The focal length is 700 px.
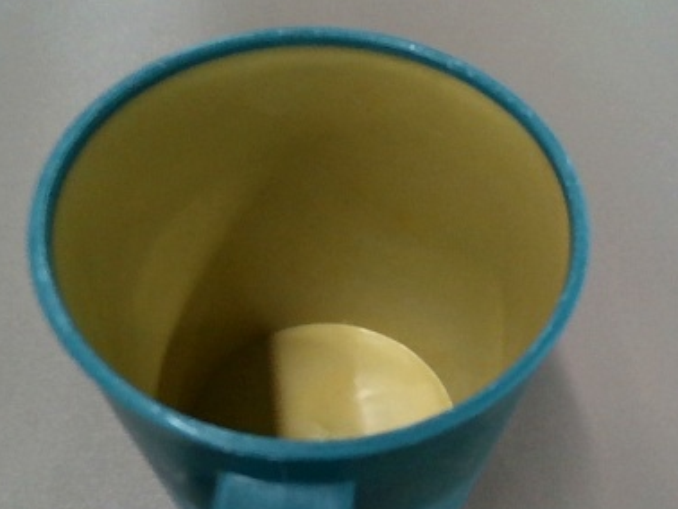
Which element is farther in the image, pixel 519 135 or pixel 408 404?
pixel 408 404

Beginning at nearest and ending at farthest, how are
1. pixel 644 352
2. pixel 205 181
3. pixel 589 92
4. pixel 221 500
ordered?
pixel 221 500
pixel 205 181
pixel 644 352
pixel 589 92

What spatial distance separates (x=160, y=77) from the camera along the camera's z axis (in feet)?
0.394

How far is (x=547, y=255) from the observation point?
0.117 metres

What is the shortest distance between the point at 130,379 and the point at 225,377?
0.180 feet

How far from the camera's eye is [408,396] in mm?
182

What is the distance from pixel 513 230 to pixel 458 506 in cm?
6.6

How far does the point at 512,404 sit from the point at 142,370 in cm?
7.7

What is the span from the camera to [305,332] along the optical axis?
193 millimetres

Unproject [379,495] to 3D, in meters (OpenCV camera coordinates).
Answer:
(0.006, 0.035, 0.098)

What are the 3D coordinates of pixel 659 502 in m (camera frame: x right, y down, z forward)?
(0.082, 0.064, 0.166)

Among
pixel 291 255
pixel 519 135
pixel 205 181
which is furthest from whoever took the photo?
pixel 291 255

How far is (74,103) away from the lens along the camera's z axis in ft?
0.838

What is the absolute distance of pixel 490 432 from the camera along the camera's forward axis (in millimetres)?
110

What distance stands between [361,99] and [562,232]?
48 millimetres

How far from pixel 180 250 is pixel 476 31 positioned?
193mm

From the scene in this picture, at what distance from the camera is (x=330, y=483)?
8.8 centimetres

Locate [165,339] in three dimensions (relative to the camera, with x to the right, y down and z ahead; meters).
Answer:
(-0.037, 0.019, 0.155)

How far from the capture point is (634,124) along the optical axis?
10.14 inches

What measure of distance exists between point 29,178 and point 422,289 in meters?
0.137

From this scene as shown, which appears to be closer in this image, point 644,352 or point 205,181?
point 205,181

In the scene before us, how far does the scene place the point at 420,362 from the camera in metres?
0.188

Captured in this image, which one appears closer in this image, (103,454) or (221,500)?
(221,500)
